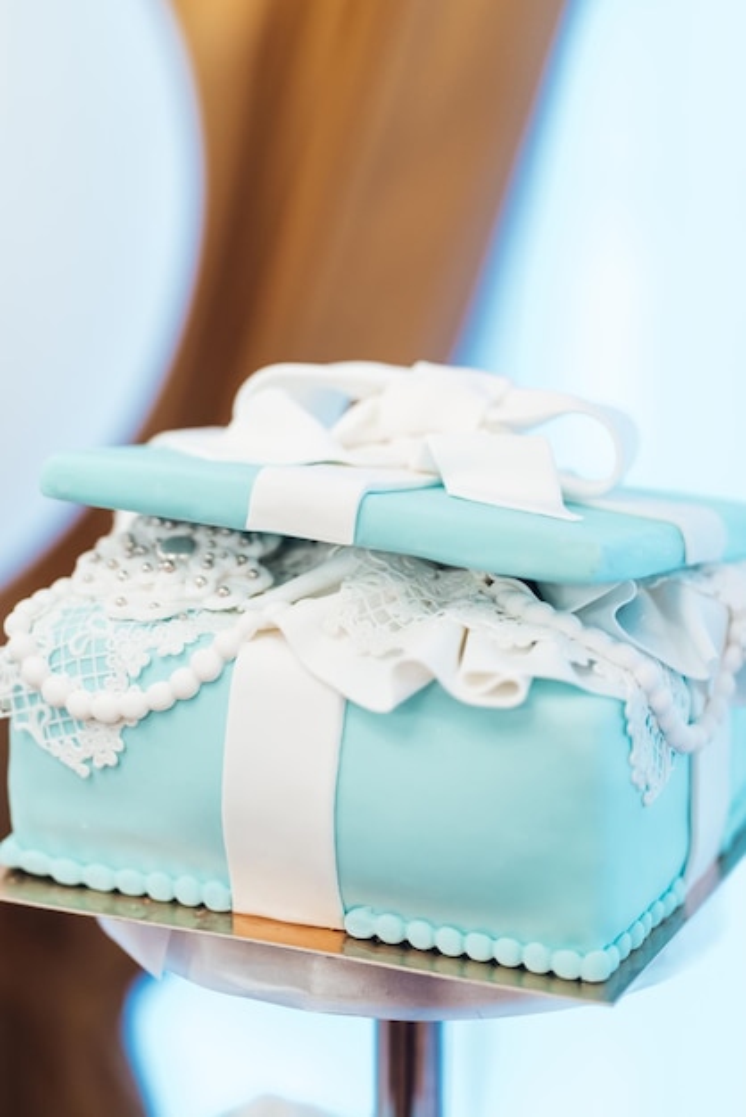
The white fondant ribbon near 397,441 — real length? Roughly is fine.
Answer: Estimated 16 cm.
